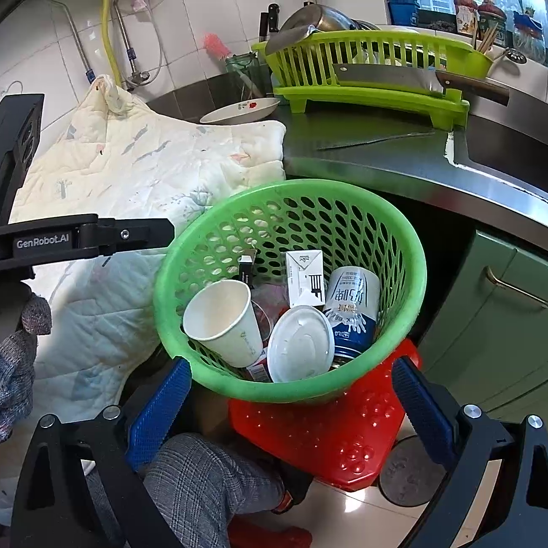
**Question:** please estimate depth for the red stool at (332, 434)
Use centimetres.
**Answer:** 35.0 cm

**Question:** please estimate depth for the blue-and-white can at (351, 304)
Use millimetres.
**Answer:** 274 mm

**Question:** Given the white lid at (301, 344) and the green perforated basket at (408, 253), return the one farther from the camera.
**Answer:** The white lid

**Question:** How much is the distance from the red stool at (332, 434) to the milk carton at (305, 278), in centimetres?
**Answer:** 24.9 cm

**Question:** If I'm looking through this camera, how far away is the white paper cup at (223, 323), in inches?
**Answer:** 9.9 in

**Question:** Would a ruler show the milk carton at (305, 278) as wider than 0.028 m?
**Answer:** Yes

